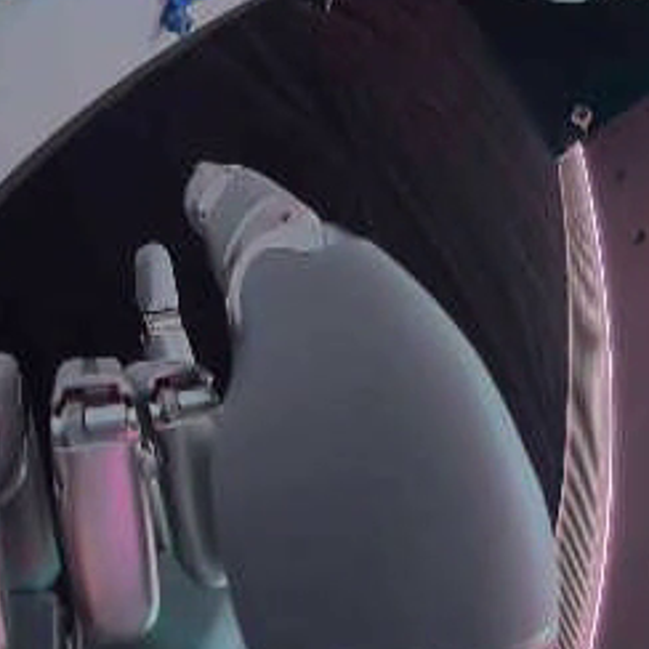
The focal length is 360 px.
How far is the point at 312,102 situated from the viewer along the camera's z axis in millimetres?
904

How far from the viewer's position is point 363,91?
1.061 m

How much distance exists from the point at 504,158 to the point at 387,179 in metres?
1.028

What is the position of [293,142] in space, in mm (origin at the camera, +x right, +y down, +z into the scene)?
(-66, -354, 825)

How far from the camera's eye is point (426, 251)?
1.061 m

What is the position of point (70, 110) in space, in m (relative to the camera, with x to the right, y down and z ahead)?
(-0.178, -0.127, 0.197)

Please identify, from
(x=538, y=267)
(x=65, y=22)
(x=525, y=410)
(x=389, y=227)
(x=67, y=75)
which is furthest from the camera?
(x=538, y=267)

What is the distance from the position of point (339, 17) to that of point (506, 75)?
67.77 inches

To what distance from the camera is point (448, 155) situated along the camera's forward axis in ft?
4.237

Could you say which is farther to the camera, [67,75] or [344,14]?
[344,14]

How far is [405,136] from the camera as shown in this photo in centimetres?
113.9

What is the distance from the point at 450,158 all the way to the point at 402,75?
0.310m

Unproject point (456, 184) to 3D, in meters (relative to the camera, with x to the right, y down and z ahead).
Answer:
(0.500, -0.410, 1.271)

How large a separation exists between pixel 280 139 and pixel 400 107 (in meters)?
0.586

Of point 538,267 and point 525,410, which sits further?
point 538,267

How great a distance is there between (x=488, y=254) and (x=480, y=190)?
0.797ft

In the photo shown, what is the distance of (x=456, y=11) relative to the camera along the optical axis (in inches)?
77.23

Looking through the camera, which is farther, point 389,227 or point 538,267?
point 538,267

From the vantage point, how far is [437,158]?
4.044ft

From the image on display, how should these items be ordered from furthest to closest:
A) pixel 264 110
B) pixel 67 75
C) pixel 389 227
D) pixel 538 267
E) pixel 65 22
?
pixel 538 267 → pixel 389 227 → pixel 264 110 → pixel 67 75 → pixel 65 22

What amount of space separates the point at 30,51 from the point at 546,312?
1863 mm

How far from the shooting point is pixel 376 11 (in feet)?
4.250

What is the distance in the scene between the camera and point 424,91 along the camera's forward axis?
1.321 metres
